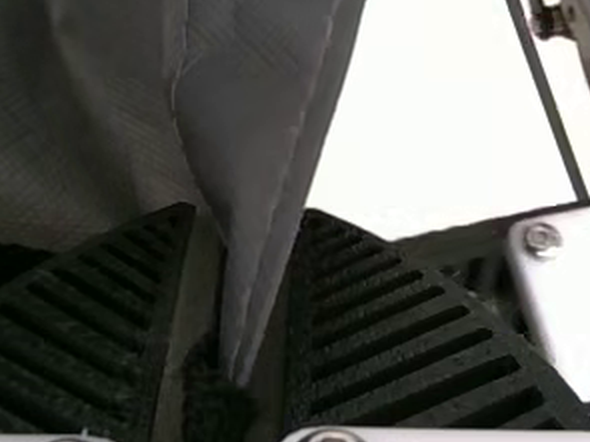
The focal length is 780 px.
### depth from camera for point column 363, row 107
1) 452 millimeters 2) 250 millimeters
1) 452 millimeters

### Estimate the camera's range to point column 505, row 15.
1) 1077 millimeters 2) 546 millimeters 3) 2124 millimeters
2) 546 millimeters

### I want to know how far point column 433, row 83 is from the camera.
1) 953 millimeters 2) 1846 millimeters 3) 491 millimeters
3) 491 millimeters

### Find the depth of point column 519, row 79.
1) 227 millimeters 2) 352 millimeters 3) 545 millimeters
3) 545 millimeters

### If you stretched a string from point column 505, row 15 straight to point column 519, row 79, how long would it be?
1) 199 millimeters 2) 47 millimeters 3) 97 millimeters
2) 47 millimeters

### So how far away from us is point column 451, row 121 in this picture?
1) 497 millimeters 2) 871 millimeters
1) 497 millimeters

